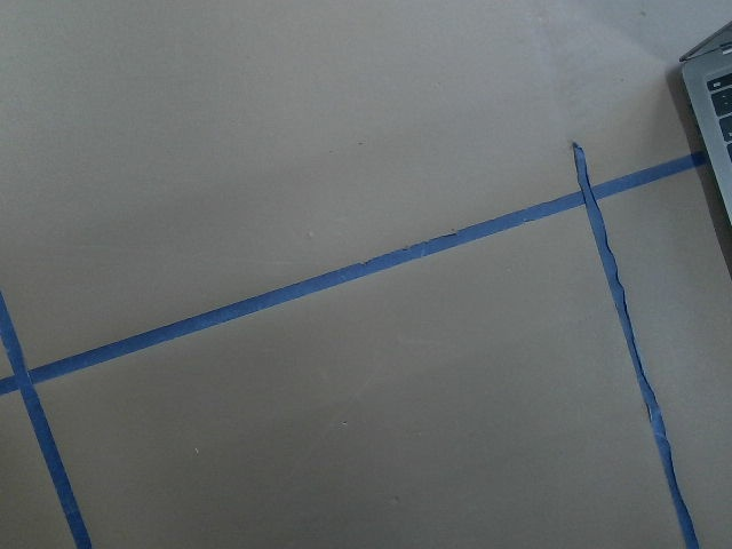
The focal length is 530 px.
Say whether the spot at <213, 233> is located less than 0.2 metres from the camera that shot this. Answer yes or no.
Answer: no
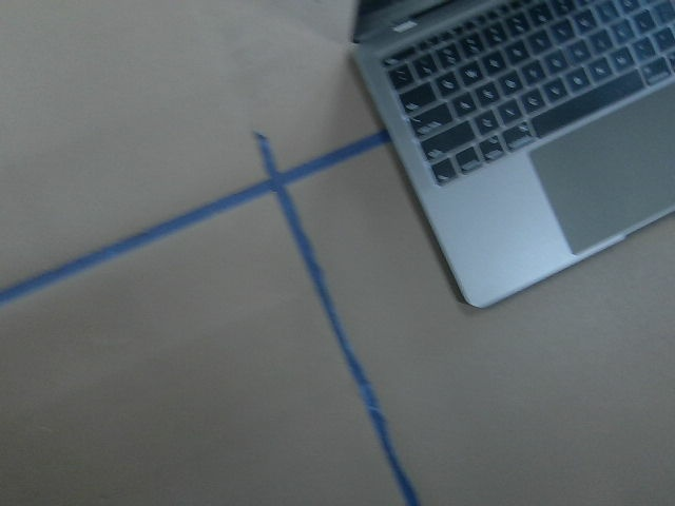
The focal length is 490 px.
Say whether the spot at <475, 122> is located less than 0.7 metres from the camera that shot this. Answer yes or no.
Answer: yes
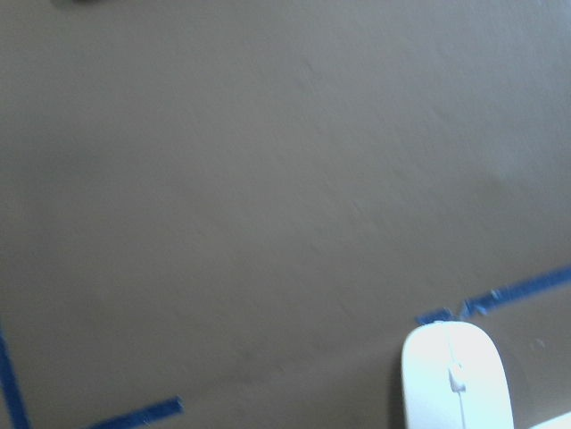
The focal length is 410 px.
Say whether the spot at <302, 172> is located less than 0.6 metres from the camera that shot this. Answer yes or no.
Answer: yes
